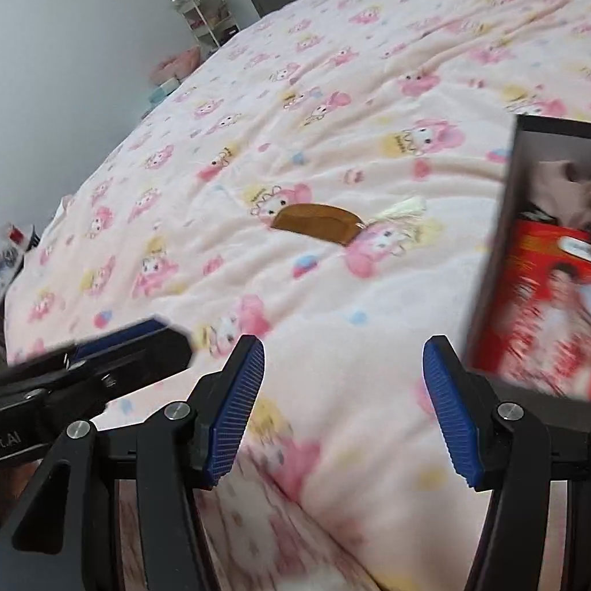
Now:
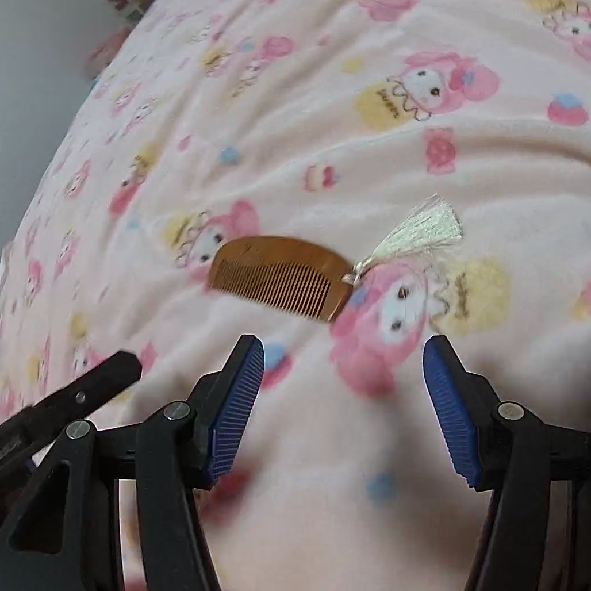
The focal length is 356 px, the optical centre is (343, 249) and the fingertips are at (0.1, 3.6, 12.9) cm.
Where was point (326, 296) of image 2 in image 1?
[345, 233]
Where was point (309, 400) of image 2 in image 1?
[324, 277]
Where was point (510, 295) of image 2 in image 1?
[442, 235]
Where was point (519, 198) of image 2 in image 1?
[459, 196]
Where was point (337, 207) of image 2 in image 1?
[360, 193]
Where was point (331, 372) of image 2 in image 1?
[340, 266]
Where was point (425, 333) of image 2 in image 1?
[395, 249]
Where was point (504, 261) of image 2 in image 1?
[443, 222]
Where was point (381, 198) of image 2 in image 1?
[385, 190]
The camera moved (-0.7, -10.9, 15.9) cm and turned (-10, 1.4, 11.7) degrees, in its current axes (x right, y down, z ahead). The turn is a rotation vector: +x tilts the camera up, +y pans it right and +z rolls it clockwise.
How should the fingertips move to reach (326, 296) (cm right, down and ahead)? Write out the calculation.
Match in image 1: (345, 233)
Lens distortion: small
Corrected for the turn = (345, 233) rotated by (10, -1.4, -11.7) degrees = (326, 171)
Disparity in y = 171 - 296 = -125 px
Pixels from centre = 171 - 249 = -78 px
Depth = (focal length × move down - pixels from centre × move ahead) / disparity = (356 × (-10.9) - (-78) × 15.9) / (-125) = (-3880.4 - (-1240.2)) / (-125) = -2640.2 / (-125) = 21.1 cm
Right of the camera = (x - centre x) × depth / focal length = (326 - 343) × 21.1 / 356 = -1.0 cm
Down from the camera = (y - centre y) × depth / focal length = (296 - 249) × 21.1 / 356 = 2.8 cm
From the fingertips = (right, down, depth) - fingertips = (-1.0, 2.8, 21.1) - (0.1, 3.6, 12.9) = (-1.1, -0.8, 8.2) cm
Between the fingers? no
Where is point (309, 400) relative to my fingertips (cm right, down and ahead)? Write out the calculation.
Match in image 1: (324, 277)
Lens distortion: small
Corrected for the turn = (324, 277) rotated by (10, -1.4, -11.7) degrees = (315, 219)
Disparity in y = 219 - 400 = -181 px
Pixels from centre = 219 - 249 = -30 px
Depth = (focal length × move down - pixels from centre × move ahead) / disparity = (356 × (-10.9) - (-30) × 15.9) / (-181) = (-3880.4 - (-477)) / (-181) = -3403.4 / (-181) = 18.8 cm
Right of the camera ≈ -1.9 cm
Down from the camera ≈ 8.6 cm
From the fingertips = (right, down, depth) - fingertips = (-1.9, 8.6, 18.8) - (0.1, 3.6, 12.9) = (-2.0, 5.0, 5.9) cm
Between the fingers? no
